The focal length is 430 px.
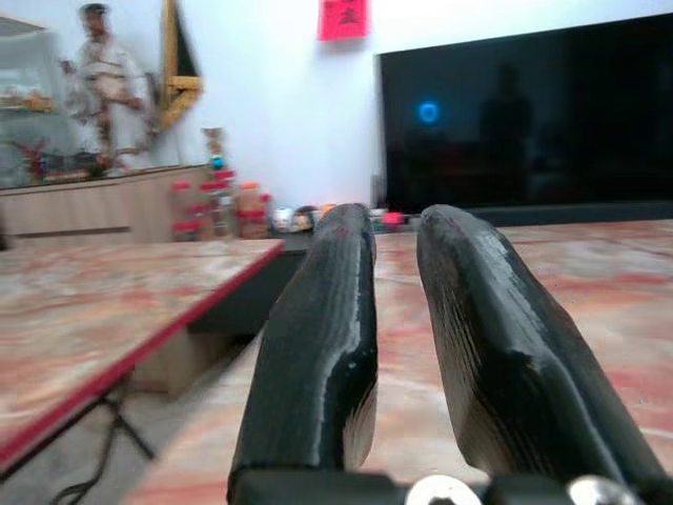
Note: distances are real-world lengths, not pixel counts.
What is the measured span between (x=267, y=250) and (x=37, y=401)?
1.834 ft

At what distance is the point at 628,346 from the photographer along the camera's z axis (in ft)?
1.136

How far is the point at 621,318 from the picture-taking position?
395 mm

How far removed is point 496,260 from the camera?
7.0 cm

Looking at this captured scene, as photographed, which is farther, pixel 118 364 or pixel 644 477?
pixel 118 364

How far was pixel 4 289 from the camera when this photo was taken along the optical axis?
0.804 metres

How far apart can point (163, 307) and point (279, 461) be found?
60.5 cm

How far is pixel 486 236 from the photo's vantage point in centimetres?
7.7

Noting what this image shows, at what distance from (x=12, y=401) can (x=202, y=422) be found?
0.690 ft

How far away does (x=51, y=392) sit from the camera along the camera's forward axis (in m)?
0.403

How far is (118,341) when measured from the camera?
0.502 meters

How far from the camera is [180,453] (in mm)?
289

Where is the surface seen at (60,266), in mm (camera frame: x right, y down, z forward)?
(-603, 42, 924)

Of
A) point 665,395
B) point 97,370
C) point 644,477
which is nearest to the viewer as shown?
point 644,477

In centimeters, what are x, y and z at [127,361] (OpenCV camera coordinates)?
(-23.3, 12.8, 47.4)

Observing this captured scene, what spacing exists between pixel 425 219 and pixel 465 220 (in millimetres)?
13

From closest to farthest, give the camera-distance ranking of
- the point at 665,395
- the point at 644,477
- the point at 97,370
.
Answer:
the point at 644,477
the point at 665,395
the point at 97,370

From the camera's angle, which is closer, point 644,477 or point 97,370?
point 644,477

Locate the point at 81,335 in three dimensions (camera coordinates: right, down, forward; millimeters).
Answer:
(-316, 109, 525)

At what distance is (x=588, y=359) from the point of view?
69 millimetres

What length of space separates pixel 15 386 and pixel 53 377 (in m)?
0.031

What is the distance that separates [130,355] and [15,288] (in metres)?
0.504
